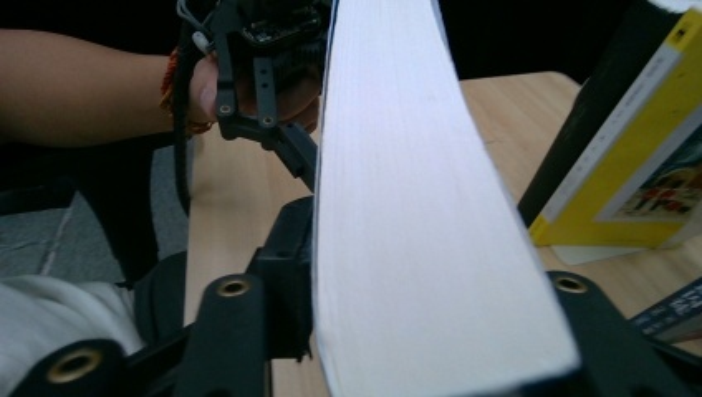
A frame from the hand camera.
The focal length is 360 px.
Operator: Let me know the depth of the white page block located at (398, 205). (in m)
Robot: About 0.073 metres from the camera.
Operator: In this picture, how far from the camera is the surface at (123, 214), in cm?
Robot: Somewhere near 45.2 centimetres.
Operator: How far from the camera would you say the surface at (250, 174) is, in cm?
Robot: It's roughly 41.2 centimetres from the lens.
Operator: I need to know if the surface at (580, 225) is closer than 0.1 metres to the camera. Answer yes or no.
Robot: no
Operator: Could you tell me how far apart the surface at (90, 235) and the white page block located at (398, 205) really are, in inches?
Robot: The distance is about 55.4 inches.
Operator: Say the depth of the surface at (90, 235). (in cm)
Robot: Somewhere near 117.7 centimetres.
